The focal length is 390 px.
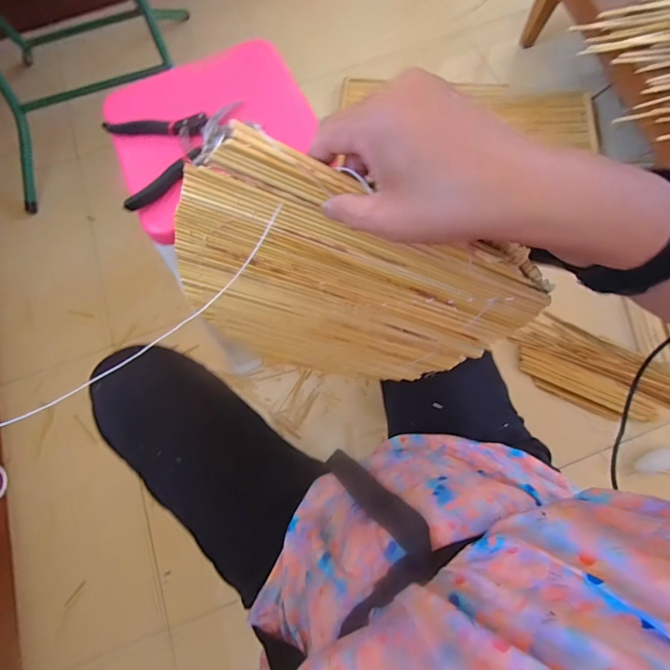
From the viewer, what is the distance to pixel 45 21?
945mm

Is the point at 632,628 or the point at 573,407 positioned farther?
the point at 573,407

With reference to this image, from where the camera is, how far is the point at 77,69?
1147 mm

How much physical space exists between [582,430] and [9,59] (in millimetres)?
1714

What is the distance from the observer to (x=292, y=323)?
1.288ft

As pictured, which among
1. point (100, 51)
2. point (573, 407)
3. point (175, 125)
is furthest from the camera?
point (100, 51)

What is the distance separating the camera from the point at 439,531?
32.2cm

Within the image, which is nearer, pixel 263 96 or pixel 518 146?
pixel 518 146

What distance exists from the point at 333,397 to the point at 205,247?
56.3 cm

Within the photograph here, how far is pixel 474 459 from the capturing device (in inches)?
16.29

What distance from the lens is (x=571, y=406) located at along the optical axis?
78.9 cm

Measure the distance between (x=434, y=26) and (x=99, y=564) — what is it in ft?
5.396

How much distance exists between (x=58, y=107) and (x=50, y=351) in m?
0.777

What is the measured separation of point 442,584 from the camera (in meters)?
0.276

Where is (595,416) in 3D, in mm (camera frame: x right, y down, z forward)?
(510, 160, 768)

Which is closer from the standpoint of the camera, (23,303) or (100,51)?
(23,303)

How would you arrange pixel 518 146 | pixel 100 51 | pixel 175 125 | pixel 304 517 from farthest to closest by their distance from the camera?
pixel 100 51, pixel 175 125, pixel 304 517, pixel 518 146

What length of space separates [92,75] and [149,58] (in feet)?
0.581

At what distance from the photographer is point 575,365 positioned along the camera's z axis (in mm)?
801

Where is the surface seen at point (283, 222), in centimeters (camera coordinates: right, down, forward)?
(-3.5, -7.8, 27.0)

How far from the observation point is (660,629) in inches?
7.17

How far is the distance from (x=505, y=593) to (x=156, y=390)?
1.234 ft

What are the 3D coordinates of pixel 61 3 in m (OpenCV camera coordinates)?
(-0.649, -0.785, 0.929)
